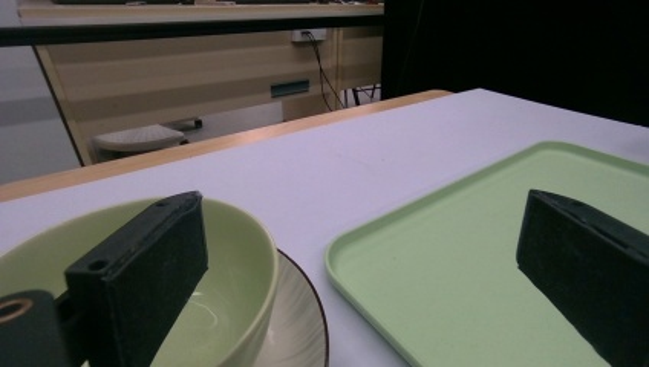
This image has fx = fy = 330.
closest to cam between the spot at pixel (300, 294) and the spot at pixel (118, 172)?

The spot at pixel (300, 294).

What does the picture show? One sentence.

Two dark gripper fingers reach over a white tabletop with a green bowl on a plate at the left and a flat green tray at the right.

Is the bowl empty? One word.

Yes

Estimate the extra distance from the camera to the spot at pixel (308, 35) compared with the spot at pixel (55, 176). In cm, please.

105.1 centimeters.

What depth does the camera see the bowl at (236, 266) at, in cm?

18.2 centimeters.

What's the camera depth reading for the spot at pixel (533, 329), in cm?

19.6 centimeters.

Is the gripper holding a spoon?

No, the gripper isn't holding anything.

